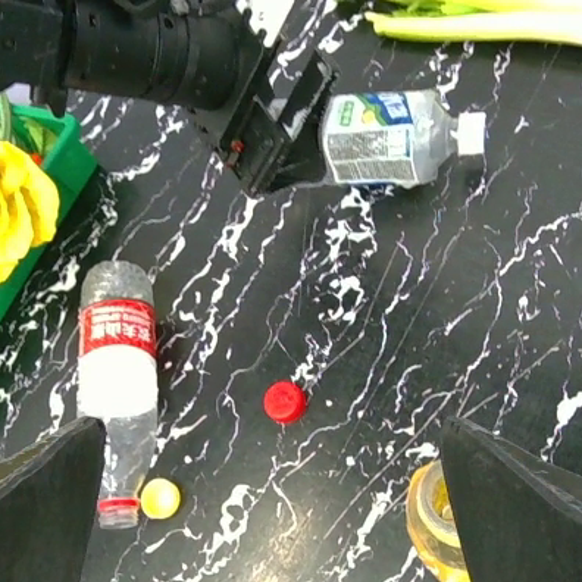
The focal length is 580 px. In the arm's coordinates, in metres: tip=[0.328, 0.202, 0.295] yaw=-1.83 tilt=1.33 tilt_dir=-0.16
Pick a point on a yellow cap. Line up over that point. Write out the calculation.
Yellow cap: pixel (160, 498)
Where the gripper would land: (427, 554)
Error right in the picture ~ -0.203 m
Error up in the picture ~ 0.050 m
Picture right, in the arm's axes = (cos(yaw), sin(yaw)) = (cos(-1.83), sin(-1.83)) = (-0.256, -0.967)
Picture up, in the arm's axes = (-sin(yaw), cos(yaw)) = (0.967, -0.256)
Move = error right * picture right + error up * picture up = -0.203 * (-0.256, -0.967) + 0.050 * (0.967, -0.256) = (0.100, 0.184) m
Target = tip + move = (0.328, 0.202) + (0.100, 0.184) = (0.428, 0.386) m
Length of the move = sqrt(0.100**2 + 0.184**2) = 0.209 m
Lined up before moving (within 0.02 m)? 0.209 >= 0.02, so no
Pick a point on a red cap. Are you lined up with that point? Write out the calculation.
Red cap: pixel (284, 403)
Where the gripper would land: (427, 554)
Error right in the picture ~ -0.095 m
Error up in the picture ~ 0.114 m
Picture right, in the arm's axes = (cos(yaw), sin(yaw)) = (cos(-1.83), sin(-1.83)) = (-0.256, -0.967)
Picture up, in the arm's axes = (-sin(yaw), cos(yaw)) = (0.967, -0.256)
Move = error right * picture right + error up * picture up = -0.095 * (-0.256, -0.967) + 0.114 * (0.967, -0.256) = (0.135, 0.063) m
Target = tip + move = (0.328, 0.202) + (0.135, 0.063) = (0.463, 0.265) m
Length of the move = sqrt(0.135**2 + 0.063**2) = 0.149 m
Lined up (within 0.02 m)? 0.149 >= 0.02, so no
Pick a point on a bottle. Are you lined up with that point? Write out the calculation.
Bottle: pixel (118, 382)
Where the gripper would land: (427, 554)
Error right in the picture ~ -0.225 m
Error up in the picture ~ 0.137 m
Picture right, in the arm's axes = (cos(yaw), sin(yaw)) = (cos(-1.83), sin(-1.83)) = (-0.256, -0.967)
Picture up, in the arm's axes = (-sin(yaw), cos(yaw)) = (0.967, -0.256)
Move = error right * picture right + error up * picture up = -0.225 * (-0.256, -0.967) + 0.137 * (0.967, -0.256) = (0.190, 0.183) m
Target = tip + move = (0.328, 0.202) + (0.190, 0.183) = (0.518, 0.385) m
Length of the move = sqrt(0.190**2 + 0.183**2) = 0.264 m
Lined up (within 0.02 m)? 0.264 >= 0.02, so no
